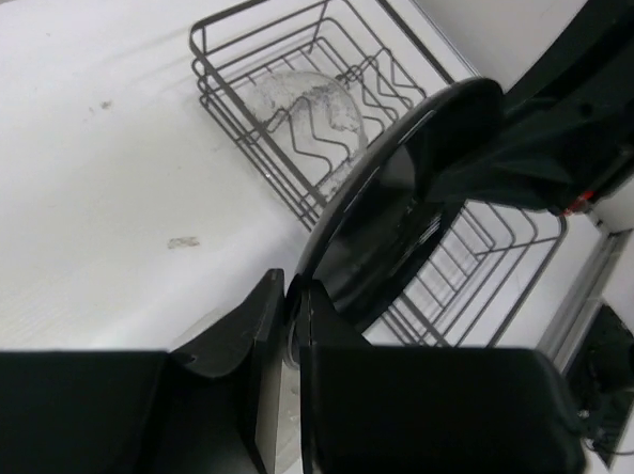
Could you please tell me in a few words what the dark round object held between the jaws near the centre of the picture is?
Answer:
A black plate
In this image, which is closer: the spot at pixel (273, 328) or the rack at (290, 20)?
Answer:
the spot at pixel (273, 328)
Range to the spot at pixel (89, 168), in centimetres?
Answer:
40.3 cm
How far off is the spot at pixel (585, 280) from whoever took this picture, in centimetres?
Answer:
64.8 cm
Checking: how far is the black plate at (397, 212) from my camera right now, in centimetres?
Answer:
20.9 cm
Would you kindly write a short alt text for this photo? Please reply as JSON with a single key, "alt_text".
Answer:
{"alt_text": "A black gripper holds a dark plate above a white surface, with a wire dish rack behind it."}
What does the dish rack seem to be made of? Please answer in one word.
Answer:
Metal
